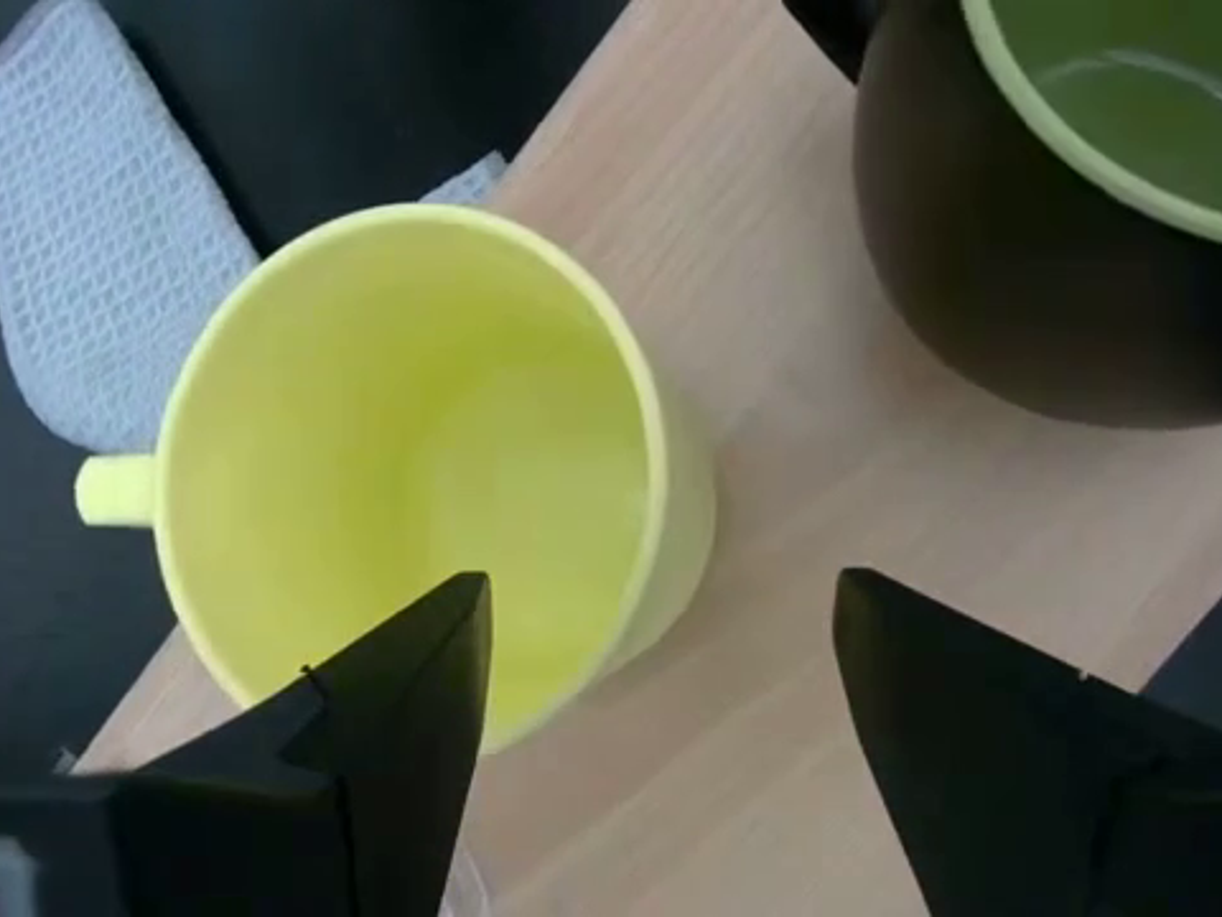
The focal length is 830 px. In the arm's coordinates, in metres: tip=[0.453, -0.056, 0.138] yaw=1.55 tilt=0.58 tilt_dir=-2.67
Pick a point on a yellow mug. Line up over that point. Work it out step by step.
Yellow mug: at (411, 459)
Going straight down, the gripper lands at: (740, 589)
Error right in the picture ≈ -0.076 m
Error up in the picture ≈ 0.031 m
Picture right, in the arm's axes = (cos(yaw), sin(yaw)) = (cos(1.55), sin(1.55)) = (0.021, 1.000)
Picture up, in the arm's axes = (-sin(yaw), cos(yaw)) = (-1.000, 0.021)
Move = error right × picture right + error up × picture up = -0.076 × (0.021, 1.000) + 0.031 × (-1.000, 0.021) = (-0.033, -0.075) m
Target = tip + move = (0.453, -0.056) + (-0.033, -0.075) = (0.420, -0.131) m
Distance to move = √((-0.033)² + (-0.075)²) = 0.082 m
Lined up before the move (within 0.02 m)? 0.082 ≥ 0.02, so no
